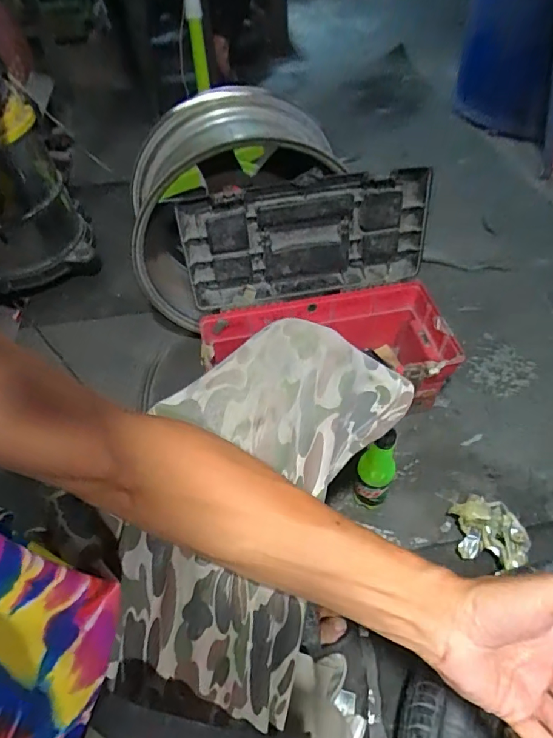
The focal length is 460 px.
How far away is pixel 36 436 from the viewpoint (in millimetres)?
251

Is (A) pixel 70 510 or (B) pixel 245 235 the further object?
(B) pixel 245 235

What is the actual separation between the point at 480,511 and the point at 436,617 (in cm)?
45.9

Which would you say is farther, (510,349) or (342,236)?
(510,349)

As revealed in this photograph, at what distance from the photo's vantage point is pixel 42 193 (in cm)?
107.6

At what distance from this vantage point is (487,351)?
974mm

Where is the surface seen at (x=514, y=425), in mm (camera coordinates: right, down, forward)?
(448, 107, 862)

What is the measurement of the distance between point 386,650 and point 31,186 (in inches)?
45.78

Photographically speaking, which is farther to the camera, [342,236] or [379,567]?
[342,236]

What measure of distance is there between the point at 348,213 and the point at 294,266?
0.128 metres

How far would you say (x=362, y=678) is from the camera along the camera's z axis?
0.612 metres

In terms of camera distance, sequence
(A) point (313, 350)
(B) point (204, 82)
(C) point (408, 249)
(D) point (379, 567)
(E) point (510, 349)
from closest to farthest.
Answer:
(D) point (379, 567) → (A) point (313, 350) → (C) point (408, 249) → (E) point (510, 349) → (B) point (204, 82)

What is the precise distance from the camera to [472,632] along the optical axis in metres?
0.294

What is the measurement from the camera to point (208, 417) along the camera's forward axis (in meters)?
0.385

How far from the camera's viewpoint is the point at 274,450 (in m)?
0.374

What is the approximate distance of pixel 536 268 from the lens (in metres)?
1.083

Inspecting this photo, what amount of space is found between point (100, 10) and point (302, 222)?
215.9 cm

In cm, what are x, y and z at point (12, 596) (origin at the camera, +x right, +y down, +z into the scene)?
(-13.2, 11.4, 22.9)

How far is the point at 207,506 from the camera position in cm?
31.4

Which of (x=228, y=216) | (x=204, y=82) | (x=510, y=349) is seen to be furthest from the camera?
(x=204, y=82)

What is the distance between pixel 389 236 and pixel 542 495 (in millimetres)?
516

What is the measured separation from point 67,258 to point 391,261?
801mm

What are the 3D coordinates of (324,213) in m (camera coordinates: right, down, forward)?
(0.083, -0.267, 0.791)
